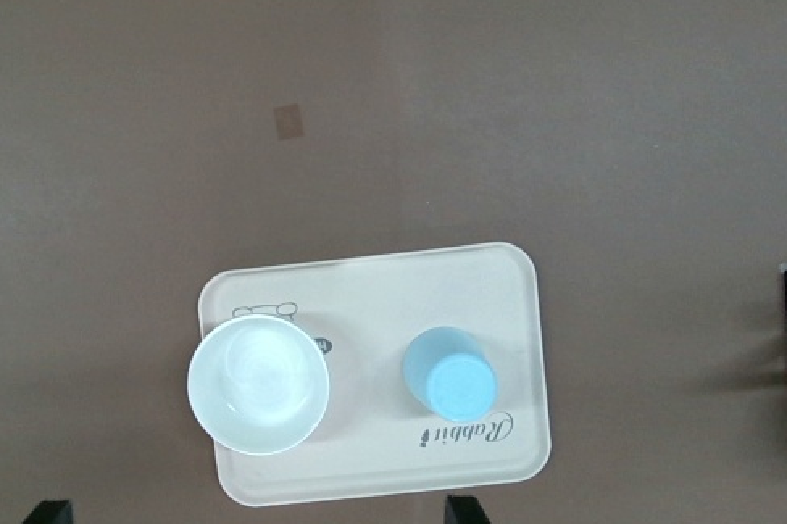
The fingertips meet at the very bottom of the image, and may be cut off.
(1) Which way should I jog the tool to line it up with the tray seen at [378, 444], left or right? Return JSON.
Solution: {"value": "right"}
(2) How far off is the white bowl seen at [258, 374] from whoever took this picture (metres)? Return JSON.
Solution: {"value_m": 0.561}
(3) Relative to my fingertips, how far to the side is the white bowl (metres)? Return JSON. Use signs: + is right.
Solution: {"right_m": -0.029}
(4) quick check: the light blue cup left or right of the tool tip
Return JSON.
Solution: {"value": "right"}
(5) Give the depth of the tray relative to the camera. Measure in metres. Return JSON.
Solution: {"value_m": 0.574}
